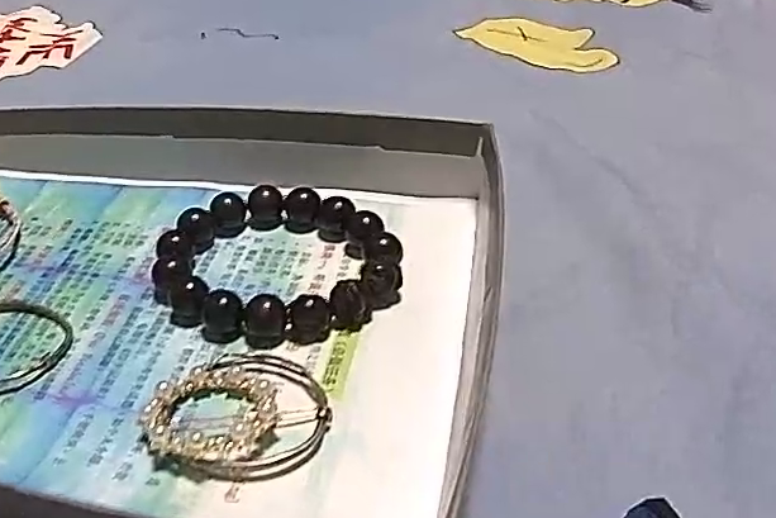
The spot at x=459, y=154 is 2.1 centimeters above the bed.
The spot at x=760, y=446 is 0.0 centimeters above the bed.
